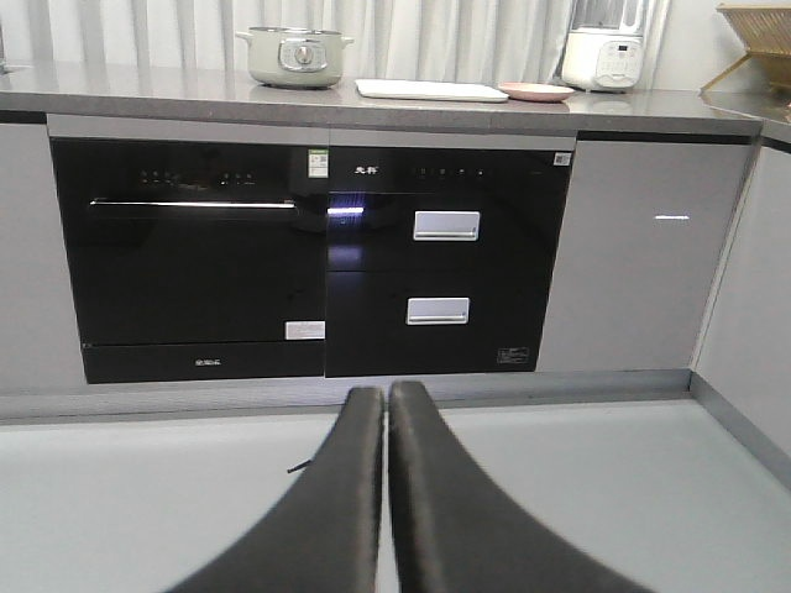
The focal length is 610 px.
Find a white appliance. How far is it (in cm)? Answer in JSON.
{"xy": [602, 58], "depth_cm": 180.9}
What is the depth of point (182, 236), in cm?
142.1
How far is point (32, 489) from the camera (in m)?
1.348
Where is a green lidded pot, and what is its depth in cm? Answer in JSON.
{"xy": [294, 56], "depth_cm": 149.1}
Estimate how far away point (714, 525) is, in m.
1.352
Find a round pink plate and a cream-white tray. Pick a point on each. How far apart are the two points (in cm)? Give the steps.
Round pink plate: at (538, 92), depth ~ 155.5 cm
Cream-white tray: at (431, 89), depth ~ 165.2 cm
Difference across the image ~ 26.4 cm
Depth difference = 165.2 - 155.5 = 9.7 cm
Distance = sqrt(difference across the image**2 + depth difference**2) = sqrt(26.4**2 + 9.7**2) = 28.1 cm
